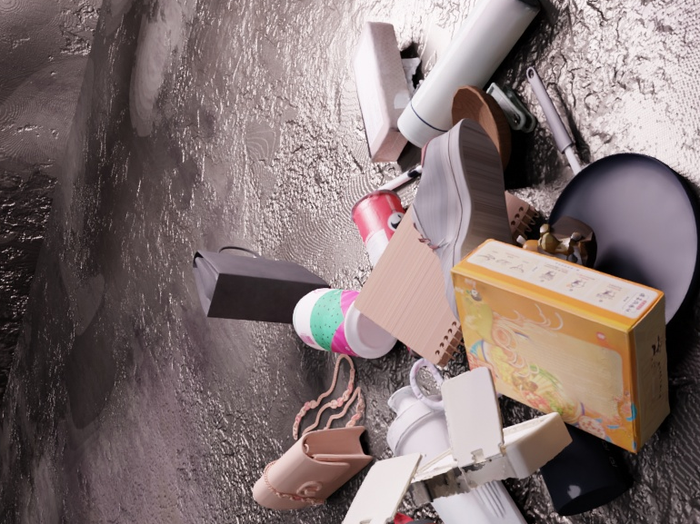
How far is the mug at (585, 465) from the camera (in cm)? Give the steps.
Opposite edges: (567, 426), (600, 506)
Physical span ≈ 8.6 cm
Span in the image = √((600 − 567)² + (506 − 426)²) = 87 px
Focal length ≈ 830 px
Distance from the camera = focal length × physical span / span in the image = 830 × 8.6 / 87 = 82.0 cm
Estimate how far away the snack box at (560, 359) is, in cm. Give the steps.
Opposite edges: (452, 284), (668, 380)
Physical span ≈ 22.2 cm
Span in the image = √((668 − 452)² + (380 − 284)²) = 236 px
Distance from the camera = focal length × physical span / span in the image = 830 × 22.2 / 236 = 78.1 cm
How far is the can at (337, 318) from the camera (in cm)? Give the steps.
Opposite edges: (292, 318), (396, 339)
Physical span ≈ 14.7 cm
Span in the image = √((396 − 292)² + (339 − 318)²) = 106 px
Distance from the camera = focal length × physical span / span in the image = 830 × 14.7 / 106 = 115.1 cm
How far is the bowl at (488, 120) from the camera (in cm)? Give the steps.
Opposite edges: (454, 95), (511, 145)
Physical span ≈ 9.0 cm
Span in the image = √((511 − 454)² + (145 − 95)²) = 76 px
Distance from the camera = focal length × physical span / span in the image = 830 × 9.0 / 76 = 98.3 cm
